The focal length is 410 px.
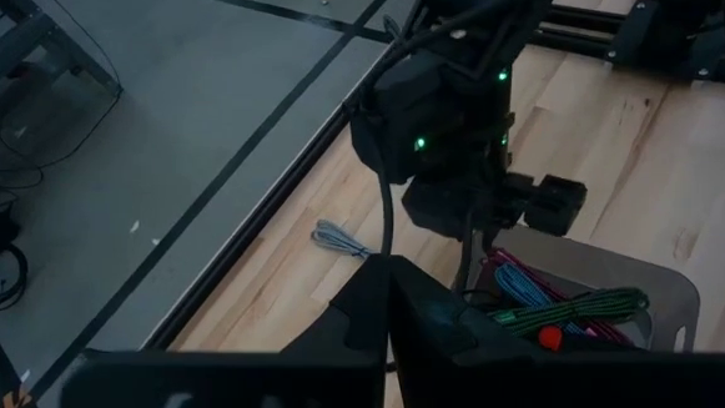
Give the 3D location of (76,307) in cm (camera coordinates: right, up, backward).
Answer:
(-124.1, -44.9, -170.9)

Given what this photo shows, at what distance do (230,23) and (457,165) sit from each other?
2608 millimetres

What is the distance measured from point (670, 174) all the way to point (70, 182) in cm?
256.5

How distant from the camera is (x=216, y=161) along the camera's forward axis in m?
1.92

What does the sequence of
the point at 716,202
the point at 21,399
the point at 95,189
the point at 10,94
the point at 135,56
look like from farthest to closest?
the point at 135,56
the point at 10,94
the point at 95,189
the point at 21,399
the point at 716,202

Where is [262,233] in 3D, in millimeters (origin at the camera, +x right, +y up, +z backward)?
(-150, -45, -602)

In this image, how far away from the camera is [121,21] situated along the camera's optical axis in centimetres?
289.2

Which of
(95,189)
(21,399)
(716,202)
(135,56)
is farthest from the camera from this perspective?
(135,56)

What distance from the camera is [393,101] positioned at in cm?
25.3

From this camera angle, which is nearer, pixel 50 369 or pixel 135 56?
pixel 50 369

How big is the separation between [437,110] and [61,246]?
2.26 metres

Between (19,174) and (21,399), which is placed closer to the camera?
(21,399)

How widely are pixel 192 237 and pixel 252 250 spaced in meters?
1.27

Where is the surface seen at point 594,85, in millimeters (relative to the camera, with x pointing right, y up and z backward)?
(331, 169, -580)

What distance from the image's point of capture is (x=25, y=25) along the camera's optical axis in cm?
205.4

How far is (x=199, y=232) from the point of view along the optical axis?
5.687 feet

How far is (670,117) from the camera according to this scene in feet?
1.72

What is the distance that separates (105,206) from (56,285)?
0.42 meters

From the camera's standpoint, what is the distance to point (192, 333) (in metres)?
0.55

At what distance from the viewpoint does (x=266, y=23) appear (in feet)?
7.86

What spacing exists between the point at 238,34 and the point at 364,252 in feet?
7.53

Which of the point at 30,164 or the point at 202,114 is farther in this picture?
the point at 30,164

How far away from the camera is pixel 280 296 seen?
54.3 centimetres
